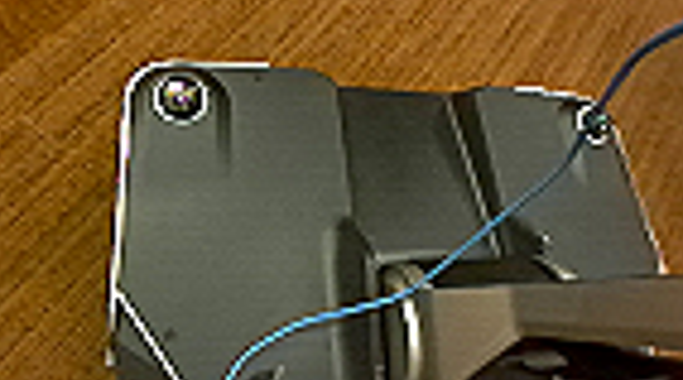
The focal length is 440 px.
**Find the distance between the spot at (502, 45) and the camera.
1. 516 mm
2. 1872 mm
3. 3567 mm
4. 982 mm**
4

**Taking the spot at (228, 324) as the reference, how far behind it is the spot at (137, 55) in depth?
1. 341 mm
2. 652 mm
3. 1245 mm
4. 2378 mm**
1

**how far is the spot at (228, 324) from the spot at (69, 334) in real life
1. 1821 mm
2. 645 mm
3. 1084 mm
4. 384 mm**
4

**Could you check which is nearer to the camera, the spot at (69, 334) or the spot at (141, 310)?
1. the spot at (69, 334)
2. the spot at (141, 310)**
2

